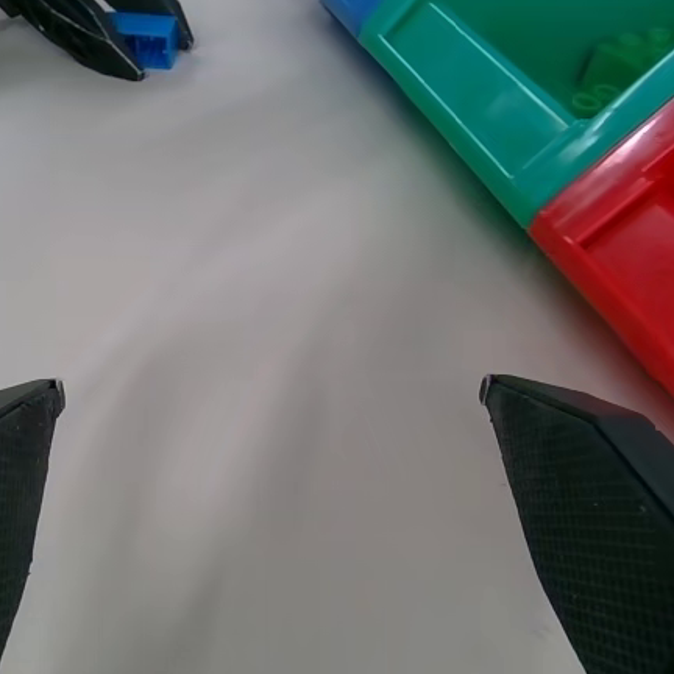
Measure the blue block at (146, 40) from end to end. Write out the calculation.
Real size ≈ 2.3 cm
Opposite edges: (123, 38), (177, 43)
Size in pixels = √((177 - 123)² + (43 - 38)²) = 54 px
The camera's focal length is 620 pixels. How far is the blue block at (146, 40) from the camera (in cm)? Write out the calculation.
Depth = focal length · real size / size in pixels = 620 · 2.3 / 54 = 26.4 cm
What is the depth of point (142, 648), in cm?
11.8
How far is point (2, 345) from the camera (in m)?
0.167
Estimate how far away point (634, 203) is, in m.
0.145
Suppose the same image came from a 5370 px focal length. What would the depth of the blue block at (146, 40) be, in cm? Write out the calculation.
Depth = focal length · real size / size in pixels = 5370 · 2.3 / 54 = 228.7 cm
